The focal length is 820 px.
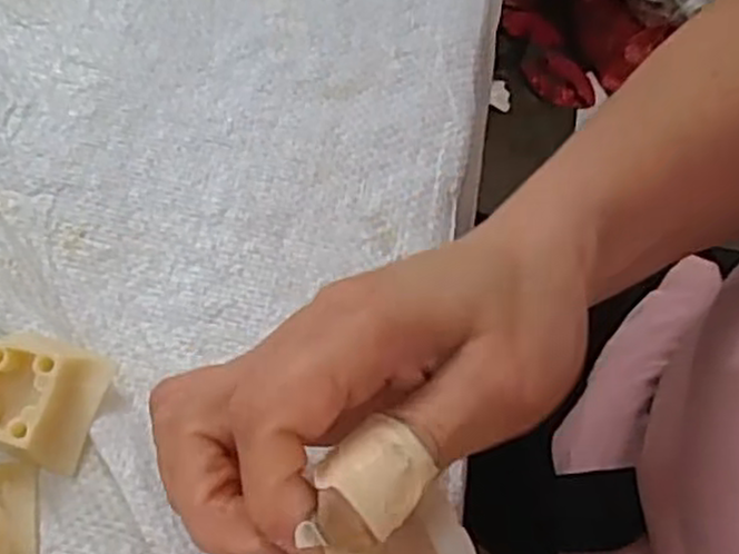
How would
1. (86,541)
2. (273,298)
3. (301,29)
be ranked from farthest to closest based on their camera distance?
(301,29)
(273,298)
(86,541)

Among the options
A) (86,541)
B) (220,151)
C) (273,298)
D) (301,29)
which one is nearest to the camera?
(86,541)

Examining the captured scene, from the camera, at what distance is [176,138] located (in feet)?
1.06

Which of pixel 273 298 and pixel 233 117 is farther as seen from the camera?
pixel 233 117

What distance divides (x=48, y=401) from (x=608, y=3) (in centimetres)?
126.8

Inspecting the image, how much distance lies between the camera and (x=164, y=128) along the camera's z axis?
1.067ft

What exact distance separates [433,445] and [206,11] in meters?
0.24

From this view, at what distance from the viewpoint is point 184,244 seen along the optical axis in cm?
30.1

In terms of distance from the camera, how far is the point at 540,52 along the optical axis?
1.39 metres

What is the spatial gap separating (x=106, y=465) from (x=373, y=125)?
0.552ft

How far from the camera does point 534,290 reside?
0.671ft

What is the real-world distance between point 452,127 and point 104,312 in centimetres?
15.7

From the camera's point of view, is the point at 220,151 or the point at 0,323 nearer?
the point at 0,323

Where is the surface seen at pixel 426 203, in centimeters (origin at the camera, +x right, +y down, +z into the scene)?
(2.2, -2.9, 32.1)

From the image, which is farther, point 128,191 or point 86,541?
point 128,191

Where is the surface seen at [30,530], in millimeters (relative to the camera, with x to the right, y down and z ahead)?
(-105, 78, 246)

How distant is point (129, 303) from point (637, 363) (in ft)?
0.77

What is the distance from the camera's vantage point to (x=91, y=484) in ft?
0.83

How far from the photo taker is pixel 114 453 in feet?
0.83

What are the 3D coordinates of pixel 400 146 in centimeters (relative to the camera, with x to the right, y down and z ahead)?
(1.2, -5.2, 33.1)

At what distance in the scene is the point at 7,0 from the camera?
34.8 centimetres

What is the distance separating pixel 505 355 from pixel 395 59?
195mm

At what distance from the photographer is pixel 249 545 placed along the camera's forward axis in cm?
18.4
